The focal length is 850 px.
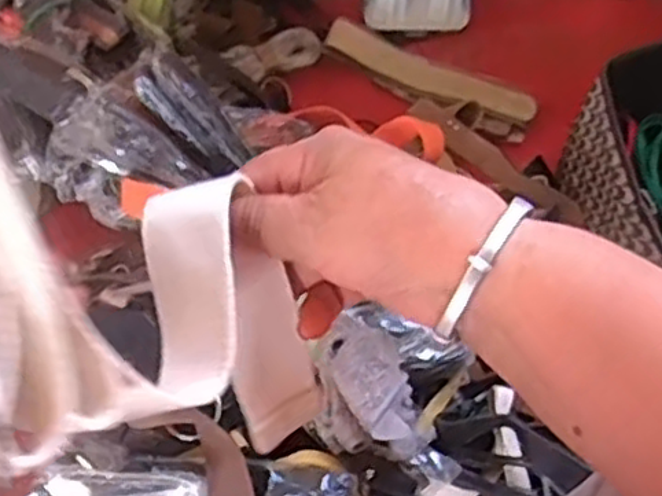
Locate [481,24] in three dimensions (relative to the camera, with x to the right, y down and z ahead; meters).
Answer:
(0.183, -0.270, 1.096)

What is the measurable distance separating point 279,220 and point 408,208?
0.163 ft

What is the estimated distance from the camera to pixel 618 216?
0.798m

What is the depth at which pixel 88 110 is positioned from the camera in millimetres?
795

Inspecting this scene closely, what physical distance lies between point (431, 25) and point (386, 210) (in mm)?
801

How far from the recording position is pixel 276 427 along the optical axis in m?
0.359

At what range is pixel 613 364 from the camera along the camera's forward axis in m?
0.288

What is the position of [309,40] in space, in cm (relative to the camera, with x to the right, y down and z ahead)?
(-2.7, -24.3, 105.5)

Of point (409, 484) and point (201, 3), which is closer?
point (409, 484)

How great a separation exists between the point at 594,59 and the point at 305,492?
72.7cm

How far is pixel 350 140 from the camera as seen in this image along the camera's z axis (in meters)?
0.325

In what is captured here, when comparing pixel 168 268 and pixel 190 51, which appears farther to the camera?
pixel 190 51

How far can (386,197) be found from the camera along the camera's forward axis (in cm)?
30.3

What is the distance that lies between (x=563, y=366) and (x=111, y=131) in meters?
0.583

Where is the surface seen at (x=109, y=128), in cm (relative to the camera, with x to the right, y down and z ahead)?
(-20.3, -10.6, 78.8)

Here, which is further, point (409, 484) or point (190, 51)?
point (190, 51)

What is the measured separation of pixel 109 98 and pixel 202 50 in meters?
0.201

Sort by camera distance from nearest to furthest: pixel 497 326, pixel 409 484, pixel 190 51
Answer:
1. pixel 497 326
2. pixel 409 484
3. pixel 190 51

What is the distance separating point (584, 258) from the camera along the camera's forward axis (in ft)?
0.969

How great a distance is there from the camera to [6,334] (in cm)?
23.2

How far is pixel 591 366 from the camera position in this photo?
11.50 inches

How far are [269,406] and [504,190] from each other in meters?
0.601

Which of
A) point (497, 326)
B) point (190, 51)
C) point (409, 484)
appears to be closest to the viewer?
point (497, 326)
